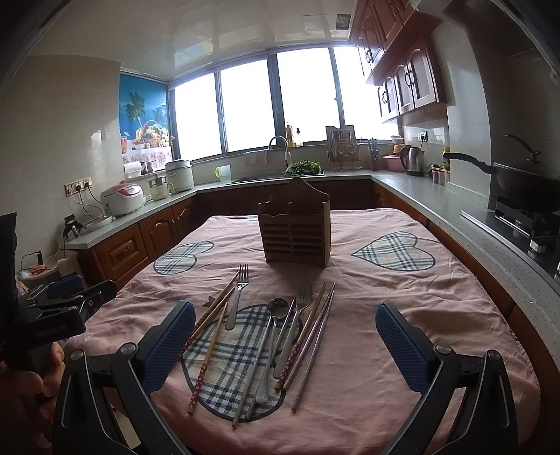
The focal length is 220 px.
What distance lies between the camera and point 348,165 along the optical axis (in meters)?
1.808

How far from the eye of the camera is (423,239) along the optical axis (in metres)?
0.487

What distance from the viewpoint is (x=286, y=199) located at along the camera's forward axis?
492mm

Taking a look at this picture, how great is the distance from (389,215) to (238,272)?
21.96 inches

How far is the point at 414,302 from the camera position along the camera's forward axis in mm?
284

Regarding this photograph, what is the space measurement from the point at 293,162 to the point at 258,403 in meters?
2.044

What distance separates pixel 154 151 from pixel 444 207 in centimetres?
260.3

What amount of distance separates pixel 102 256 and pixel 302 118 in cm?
216.2

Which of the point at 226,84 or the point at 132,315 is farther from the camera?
the point at 226,84

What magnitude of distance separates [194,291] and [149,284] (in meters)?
0.139

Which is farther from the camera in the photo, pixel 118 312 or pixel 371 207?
pixel 371 207

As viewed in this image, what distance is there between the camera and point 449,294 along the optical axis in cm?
28.8

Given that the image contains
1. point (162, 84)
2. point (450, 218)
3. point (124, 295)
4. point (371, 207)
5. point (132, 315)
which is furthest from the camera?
point (162, 84)

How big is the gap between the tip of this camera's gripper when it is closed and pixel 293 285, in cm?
27.7

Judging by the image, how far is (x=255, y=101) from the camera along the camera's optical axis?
6.696 feet

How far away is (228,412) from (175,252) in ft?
1.754

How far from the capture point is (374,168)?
1.737m

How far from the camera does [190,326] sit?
3.94 inches

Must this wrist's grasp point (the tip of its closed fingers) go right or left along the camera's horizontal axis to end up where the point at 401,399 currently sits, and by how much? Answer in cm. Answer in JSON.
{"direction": "right", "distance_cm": 12.6}

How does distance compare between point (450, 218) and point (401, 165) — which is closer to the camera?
point (450, 218)

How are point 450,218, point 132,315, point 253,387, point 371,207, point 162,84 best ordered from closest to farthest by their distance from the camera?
point 253,387, point 132,315, point 450,218, point 371,207, point 162,84

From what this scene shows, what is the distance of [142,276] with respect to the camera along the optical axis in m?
0.468

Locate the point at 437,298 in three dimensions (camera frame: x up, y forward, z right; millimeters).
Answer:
(-97, 280, 253)

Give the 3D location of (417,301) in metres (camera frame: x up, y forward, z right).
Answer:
(-0.097, 0.284, 0.209)

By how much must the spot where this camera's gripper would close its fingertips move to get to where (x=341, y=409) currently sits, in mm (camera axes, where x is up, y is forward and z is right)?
(-142, 40, 59)

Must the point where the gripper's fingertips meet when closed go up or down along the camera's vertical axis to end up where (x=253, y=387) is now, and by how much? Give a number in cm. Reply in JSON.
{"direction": "down", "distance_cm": 13.9}

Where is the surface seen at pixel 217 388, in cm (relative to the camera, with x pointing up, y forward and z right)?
(-17.9, 20.6, -8.1)
